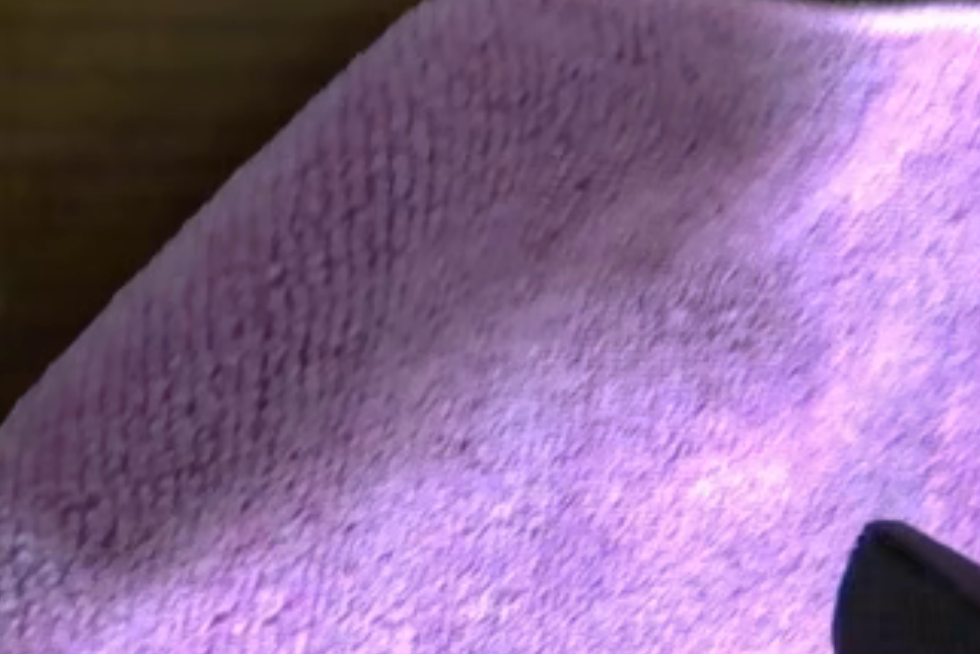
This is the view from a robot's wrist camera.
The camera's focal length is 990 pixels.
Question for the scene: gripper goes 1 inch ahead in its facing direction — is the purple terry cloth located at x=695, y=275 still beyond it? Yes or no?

Yes.

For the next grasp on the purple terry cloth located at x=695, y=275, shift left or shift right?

right

